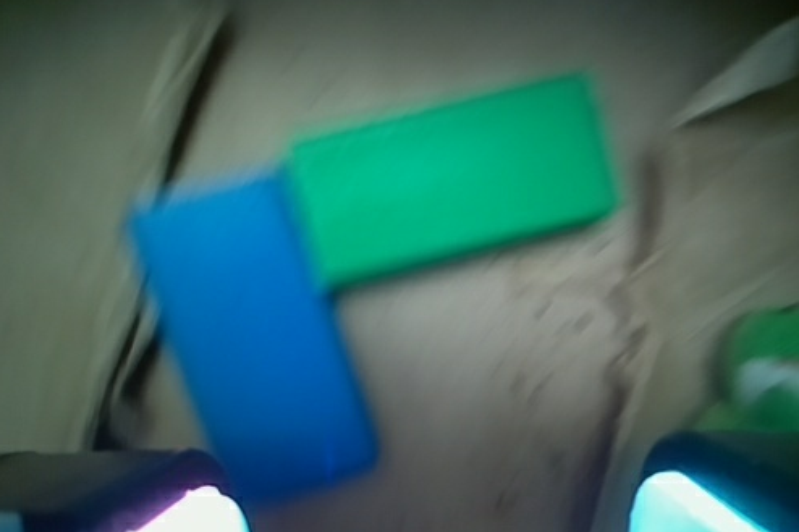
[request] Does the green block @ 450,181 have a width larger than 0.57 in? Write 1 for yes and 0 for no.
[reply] 1
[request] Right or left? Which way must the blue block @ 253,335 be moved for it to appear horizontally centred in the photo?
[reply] right
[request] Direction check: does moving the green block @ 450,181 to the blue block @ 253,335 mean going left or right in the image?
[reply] left
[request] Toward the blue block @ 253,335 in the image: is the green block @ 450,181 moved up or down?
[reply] down
